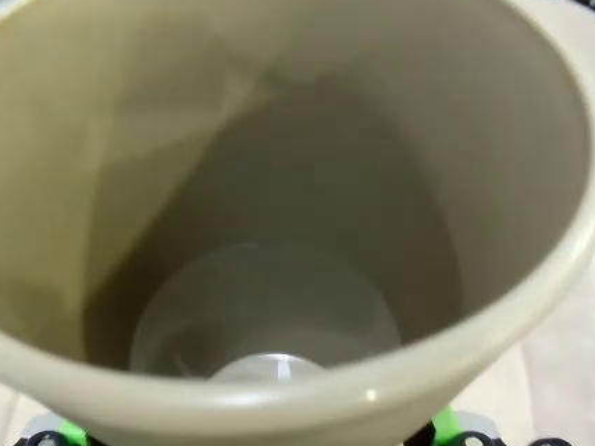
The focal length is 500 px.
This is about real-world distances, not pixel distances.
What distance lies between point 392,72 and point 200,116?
4.7 cm

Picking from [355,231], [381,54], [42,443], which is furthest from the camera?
[355,231]

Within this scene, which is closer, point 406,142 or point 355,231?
point 406,142

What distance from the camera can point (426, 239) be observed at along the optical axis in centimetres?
11.6

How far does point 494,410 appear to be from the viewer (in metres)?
0.18

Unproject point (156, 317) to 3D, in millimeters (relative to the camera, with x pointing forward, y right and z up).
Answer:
(145, -42, -29)

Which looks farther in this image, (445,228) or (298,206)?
(298,206)

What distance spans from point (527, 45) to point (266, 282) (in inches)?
4.06

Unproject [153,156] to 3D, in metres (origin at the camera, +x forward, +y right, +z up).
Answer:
(0.118, -0.035, 0.016)

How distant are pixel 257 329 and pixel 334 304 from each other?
0.03 meters

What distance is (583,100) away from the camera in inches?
2.52

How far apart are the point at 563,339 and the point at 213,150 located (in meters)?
0.17

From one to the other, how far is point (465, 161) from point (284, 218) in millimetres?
57

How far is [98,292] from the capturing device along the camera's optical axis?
0.12 metres

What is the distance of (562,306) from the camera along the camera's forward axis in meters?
0.20

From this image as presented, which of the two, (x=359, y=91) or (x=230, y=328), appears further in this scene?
(x=230, y=328)

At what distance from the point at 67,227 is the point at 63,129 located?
2.2cm

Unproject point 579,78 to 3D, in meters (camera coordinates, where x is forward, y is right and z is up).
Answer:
(0.066, 0.043, 0.021)

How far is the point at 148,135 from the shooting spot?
115 millimetres

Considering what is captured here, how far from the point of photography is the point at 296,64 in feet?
0.38

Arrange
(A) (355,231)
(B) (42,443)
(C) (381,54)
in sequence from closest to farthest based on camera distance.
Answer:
(B) (42,443), (C) (381,54), (A) (355,231)

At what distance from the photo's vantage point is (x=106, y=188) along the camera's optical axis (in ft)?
0.37

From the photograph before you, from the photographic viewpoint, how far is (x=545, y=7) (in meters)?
0.44
